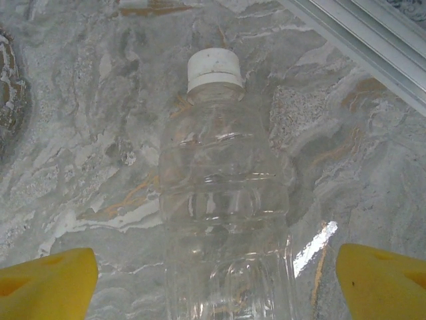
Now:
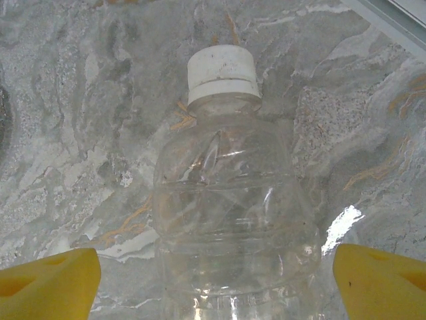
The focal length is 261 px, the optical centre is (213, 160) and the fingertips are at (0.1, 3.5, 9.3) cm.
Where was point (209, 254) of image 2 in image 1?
[202, 195]
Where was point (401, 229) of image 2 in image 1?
[354, 199]
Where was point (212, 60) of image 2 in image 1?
[208, 58]
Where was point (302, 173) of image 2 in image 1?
[276, 154]
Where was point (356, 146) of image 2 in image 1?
[318, 133]
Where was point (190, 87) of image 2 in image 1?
[190, 79]
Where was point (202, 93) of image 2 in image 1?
[199, 82]
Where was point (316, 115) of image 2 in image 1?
[287, 108]
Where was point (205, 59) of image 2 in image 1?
[202, 57]
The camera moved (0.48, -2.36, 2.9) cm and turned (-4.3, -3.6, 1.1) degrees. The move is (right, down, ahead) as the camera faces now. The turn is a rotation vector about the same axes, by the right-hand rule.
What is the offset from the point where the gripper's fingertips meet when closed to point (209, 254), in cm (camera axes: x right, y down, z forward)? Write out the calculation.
In image 1: (202, 195)
Lens distortion: small
With the camera's turn undone = (202, 195) rotated by (4.3, 3.6, -1.1) degrees = (219, 175)
Parallax in y = 175 - 254 = -79 px
Pixels from centre = 175 - 160 = 15 px
Depth = (focal length * move down - pixels from centre * move ahead) / parallax = (261 * (-2.36) - 15 * 2.9) / (-79) = (-615.96 - 43.5) / (-79) = -659.46 / (-79) = 8.3 cm
Right of the camera = (x - centre x) * depth / focal length = (209 - 213) * 8.3 / 261 = -0.1 cm
Down from the camera = (y - centre y) * depth / focal length = (254 - 160) * 8.3 / 261 = 3.0 cm
Offset = (right, down, depth) - fingertips = (-0.1, 3.0, 8.3) - (0.1, 3.5, 9.3) = (-0.2, -0.5, -1.0) cm
If I closed now, would that point be between the fingertips? yes
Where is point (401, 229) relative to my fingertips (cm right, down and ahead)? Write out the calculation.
In image 1: (354, 199)
Lens distortion: small
With the camera's turn undone = (354, 199) rotated by (4.3, 3.6, -1.1) degrees = (375, 177)
Parallax in y = 177 - 229 = -52 px
Pixels from centre = 177 - 160 = 17 px
Depth = (focal length * move down - pixels from centre * move ahead) / parallax = (261 * (-2.36) - 17 * 2.9) / (-52) = (-615.96 - 49.3) / (-52) = -665.26 / (-52) = 12.8 cm
Right of the camera = (x - centre x) * depth / focal length = (401 - 213) * 12.8 / 261 = 9.2 cm
Down from the camera = (y - centre y) * depth / focal length = (229 - 160) * 12.8 / 261 = 3.4 cm
Offset = (right, down, depth) - fingertips = (9.2, 3.4, 12.8) - (0.1, 3.5, 9.3) = (9.1, -0.1, 3.5) cm
If I closed now, would that point be between the fingertips? no
